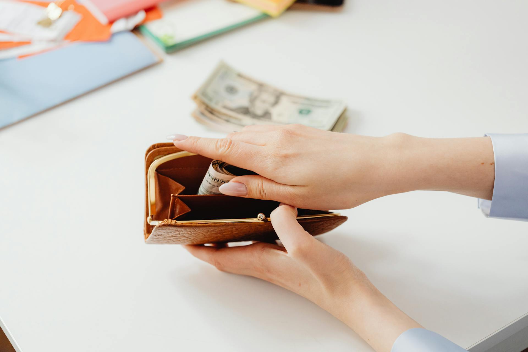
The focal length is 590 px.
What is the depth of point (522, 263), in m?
0.538
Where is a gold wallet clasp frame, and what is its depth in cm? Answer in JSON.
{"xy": [153, 195], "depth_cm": 49.3}
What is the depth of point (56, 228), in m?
0.560
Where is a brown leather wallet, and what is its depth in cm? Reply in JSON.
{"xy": [208, 209], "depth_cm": 50.6}
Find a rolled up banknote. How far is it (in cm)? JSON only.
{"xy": [219, 176], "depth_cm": 48.7}
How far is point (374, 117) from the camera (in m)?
0.694
